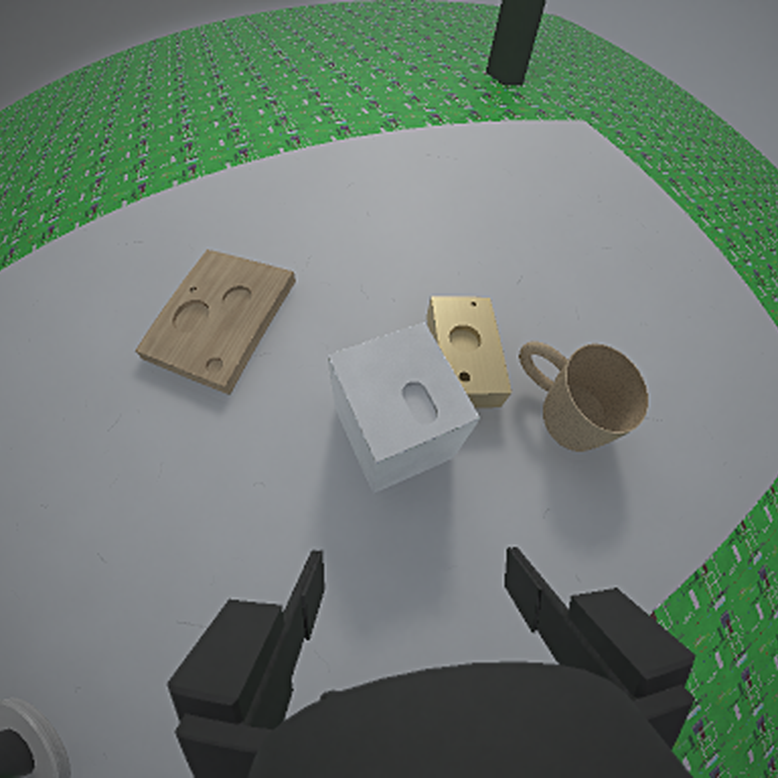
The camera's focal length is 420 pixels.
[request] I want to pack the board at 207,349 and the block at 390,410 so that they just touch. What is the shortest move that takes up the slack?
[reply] 82mm
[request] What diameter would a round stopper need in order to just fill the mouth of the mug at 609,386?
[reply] 69mm
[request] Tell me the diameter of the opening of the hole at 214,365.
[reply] 15mm
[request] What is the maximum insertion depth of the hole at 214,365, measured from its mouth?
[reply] 5mm
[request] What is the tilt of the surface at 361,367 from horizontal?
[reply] 0 degrees
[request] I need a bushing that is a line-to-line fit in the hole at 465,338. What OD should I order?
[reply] 25mm
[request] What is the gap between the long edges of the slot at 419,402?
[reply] 15mm
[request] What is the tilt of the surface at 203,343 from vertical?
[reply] 89 degrees
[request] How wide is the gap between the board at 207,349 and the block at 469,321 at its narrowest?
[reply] 122mm
